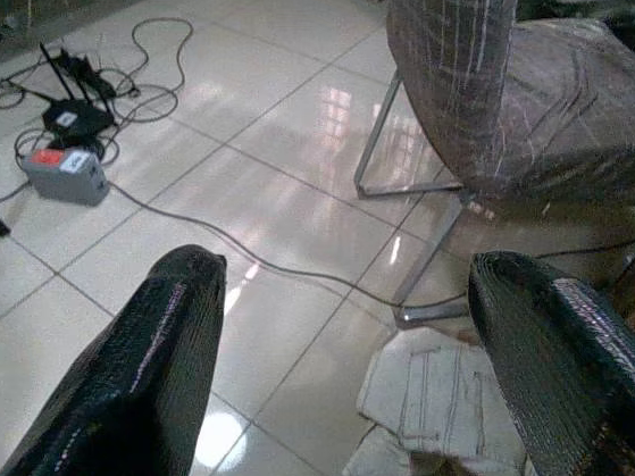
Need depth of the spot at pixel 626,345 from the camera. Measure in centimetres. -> About 6.4cm.
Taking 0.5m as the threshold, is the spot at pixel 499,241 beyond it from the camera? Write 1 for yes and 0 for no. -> 1
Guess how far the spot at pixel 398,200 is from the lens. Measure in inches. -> Roughly 44.3in from the viewpoint.
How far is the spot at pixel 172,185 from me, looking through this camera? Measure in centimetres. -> It's 115.3cm away.
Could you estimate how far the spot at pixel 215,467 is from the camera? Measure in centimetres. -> 75.3cm.
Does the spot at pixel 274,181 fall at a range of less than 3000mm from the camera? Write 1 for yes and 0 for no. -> 1
